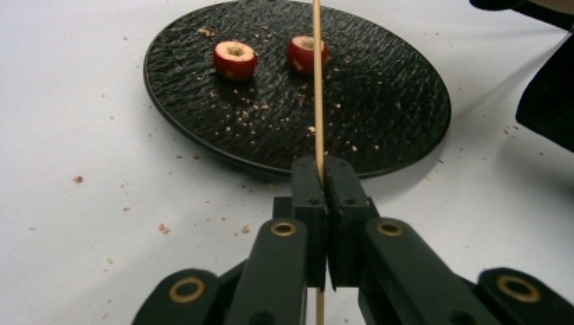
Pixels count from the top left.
**Give me the range from the camera to the surface at (127, 170).
Options: 0.080 m | 0.161 m | 0.040 m**
0.161 m

**Camera-to-black plate @ (382, 129) range?
Options: 0.125 m | 0.191 m**
0.191 m

**In this picture, how far from the camera is the surface at (366, 209)?
Options: 0.075 m | 0.130 m | 0.025 m | 0.043 m**
0.075 m

**Estimate the depth separation of the surface at (206, 195) relative to the surface at (414, 243).
Options: 0.093 m | 0.009 m | 0.020 m | 0.043 m**
0.093 m

**From this vantage point, how far off is the surface at (424, 210)?
Options: 0.040 m | 0.082 m | 0.170 m | 0.019 m**
0.170 m

**Depth estimate for the surface at (323, 181), please.
Options: 0.187 m | 0.364 m | 0.096 m**
0.096 m

**Depth of the surface at (181, 177) from the viewer?
Options: 0.248 m | 0.163 m**
0.163 m

**Checking: how far is the surface at (366, 209) from the surface at (323, 181)?
Options: 0.023 m | 0.013 m**
0.023 m

